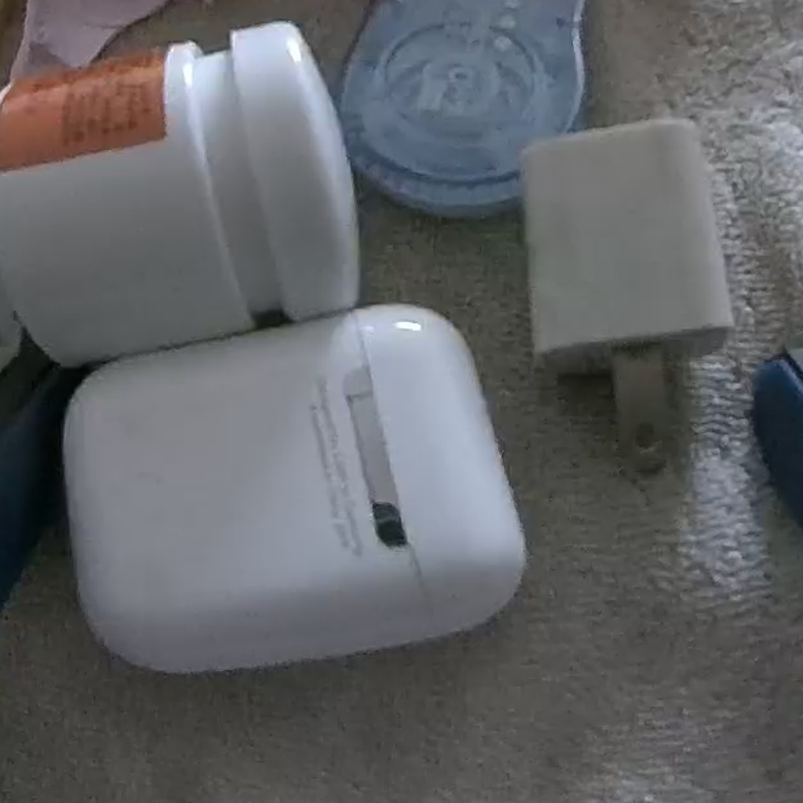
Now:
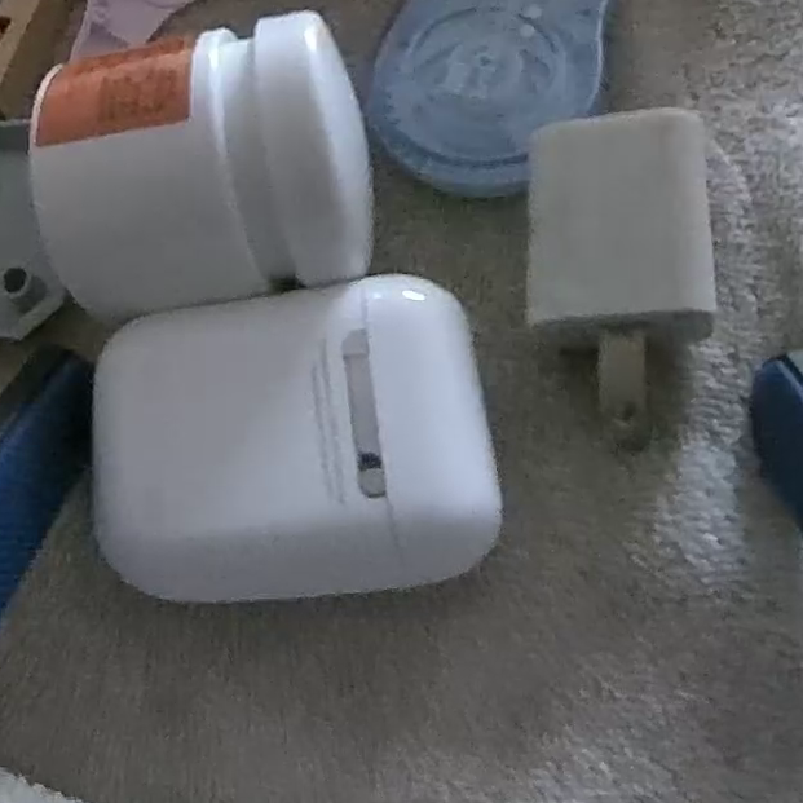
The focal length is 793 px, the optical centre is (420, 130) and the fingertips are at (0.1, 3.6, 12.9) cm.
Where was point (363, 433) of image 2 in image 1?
[375, 478]
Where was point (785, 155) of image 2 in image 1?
[767, 162]
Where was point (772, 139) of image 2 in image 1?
[752, 145]
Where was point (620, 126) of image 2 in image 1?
[614, 139]
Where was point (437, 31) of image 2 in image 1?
[407, 47]
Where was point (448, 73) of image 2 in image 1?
[421, 89]
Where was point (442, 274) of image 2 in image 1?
[432, 301]
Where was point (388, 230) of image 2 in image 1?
[369, 257]
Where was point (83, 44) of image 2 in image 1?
[23, 67]
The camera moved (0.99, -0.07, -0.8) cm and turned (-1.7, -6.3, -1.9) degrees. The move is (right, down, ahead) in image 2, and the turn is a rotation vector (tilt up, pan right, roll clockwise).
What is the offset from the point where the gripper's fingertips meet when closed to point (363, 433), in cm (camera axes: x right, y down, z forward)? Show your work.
Match in image 1: (375, 478)
Lens distortion: large, but it mostly cancels out here
Corrected for the turn = (375, 478) rotated by (1.7, 6.3, 1.9) degrees = (451, 450)
Disparity in x = 451 − 363 = 88 px
Pixels from centre = 451 − 420 = 31 px
Depth = (focal length × move right − pixels from centre × move ahead) / disparity = (793 × 0.99 − 31 × (-0.8)) / 88 = (785.07 − (-24.8)) / 88 = 809.87 / 88 = 9.2 cm
Right of the camera ≈ -0.7 cm
Down from the camera ≈ 3.7 cm
Offset = (right, down, depth) − fingertips = (-0.7, 3.7, 9.2) − (0.1, 3.6, 12.9) = (-0.8, 0.1, -3.7) cm
Between the fingers? maybe
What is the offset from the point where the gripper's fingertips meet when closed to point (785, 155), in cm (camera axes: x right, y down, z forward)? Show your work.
Match in image 1: (767, 162)
Lens distortion: large, but it mostly cancels out here
Corrected for the turn = (767, 162) rotated by (1.7, 6.3, 1.9) degrees = (875, 153)
Disparity in x = 875 − 785 = 90 px
Pixels from centre = 875 − 420 = 455 px
Depth = (focal length × move right − pixels from centre × move ahead) / disparity = (793 × 0.99 − 455 × (-0.8)) / 90 = (785.07 − (-364)) / 90 = 1149.07 / 90 = 12.8 cm
Right of the camera ≈ 6.4 cm
Down from the camera ≈ 0.4 cm
Offset = (right, down, depth) − fingertips = (6.4, 0.4, 12.8) − (0.1, 3.6, 12.9) = (6.3, -3.2, -0.1) cm
Between the fingers? no
